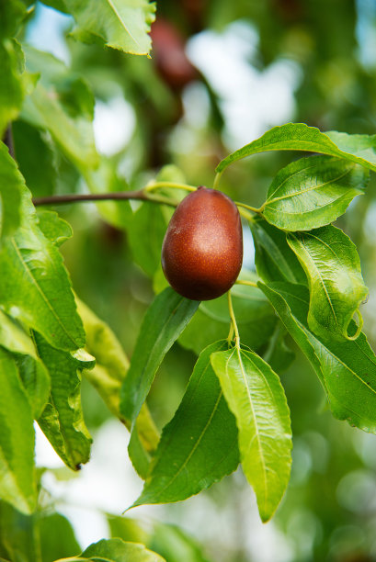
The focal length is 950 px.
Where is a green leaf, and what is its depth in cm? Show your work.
Location: (113, 383)
Endpoints: (76, 298), (146, 471)
Size in the image = √((146 − 76)² + (471 − 298)²) = 187 px
Physical size ≈ 5.4 cm
Depth = focal length × physical size / size in the image = 950 × 5.4 / 187 = 27.4 cm
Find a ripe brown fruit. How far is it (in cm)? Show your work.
Location: (203, 245)
Endpoints: (196, 299), (210, 189)
Size in the image = √((210 − 196)² + (299 − 189)²) = 111 px
Physical size ≈ 2.8 cm
Depth = focal length × physical size / size in the image = 950 × 2.8 / 111 = 24.0 cm
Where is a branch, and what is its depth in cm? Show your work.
Location: (104, 198)
Endpoints: (32, 200), (176, 202)
Size in the image = √((176 − 32)² + (202 − 200)²) = 144 px
Physical size ≈ 4.4 cm
Depth = focal length × physical size / size in the image = 950 × 4.4 / 144 = 29.0 cm
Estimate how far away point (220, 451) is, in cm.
23.2
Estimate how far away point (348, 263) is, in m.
0.229
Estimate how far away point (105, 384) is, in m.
0.276
